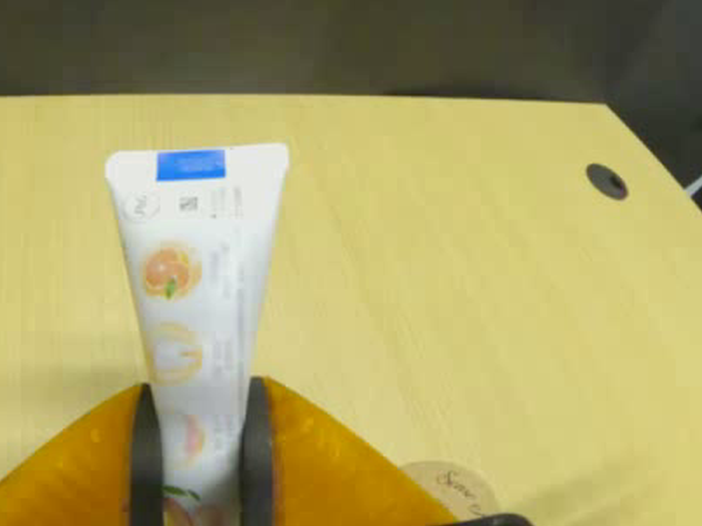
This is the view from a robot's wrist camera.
Compared with point [171, 495], is the coaster at [457, 485] farther from the camera? True or false?
true
Which one is closer up, point [523, 253] or the toothpaste at [197, 272]?
the toothpaste at [197, 272]
Between the coaster at [457, 485] and the toothpaste at [197, 272], how far is it?
approximately 265 millimetres
What depth would a depth sensor at the camera report for point [290, 14]?
approximately 461 millimetres
